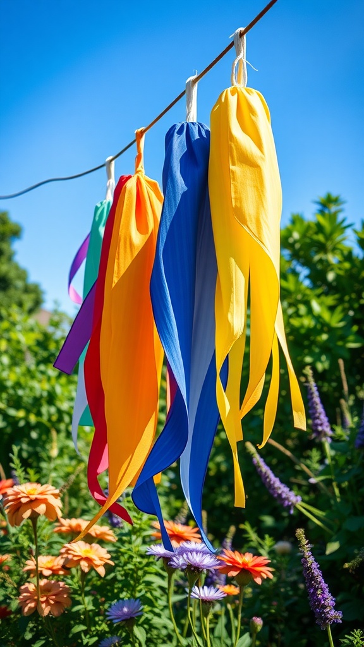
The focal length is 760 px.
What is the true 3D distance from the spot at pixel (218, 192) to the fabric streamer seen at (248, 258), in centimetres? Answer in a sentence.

The distance from the spot at pixel (218, 192) to the fabric streamer seen at (248, 258) is 12.8 cm.

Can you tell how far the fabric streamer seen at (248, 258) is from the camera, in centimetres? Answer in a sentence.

The estimated depth of the fabric streamer seen at (248, 258) from the camera is 126.9 cm.

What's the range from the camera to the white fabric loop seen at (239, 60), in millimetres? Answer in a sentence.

The z-distance from the camera to the white fabric loop seen at (239, 60) is 1370 mm.

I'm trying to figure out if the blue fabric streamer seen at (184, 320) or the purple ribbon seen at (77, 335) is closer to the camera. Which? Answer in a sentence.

Between the blue fabric streamer seen at (184, 320) and the purple ribbon seen at (77, 335), the one closer to the camera is the blue fabric streamer.

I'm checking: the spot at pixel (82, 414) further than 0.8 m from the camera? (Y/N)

Y.

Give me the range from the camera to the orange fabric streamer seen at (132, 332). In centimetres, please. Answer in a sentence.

The orange fabric streamer seen at (132, 332) appears at a camera distance of 138.9 cm.

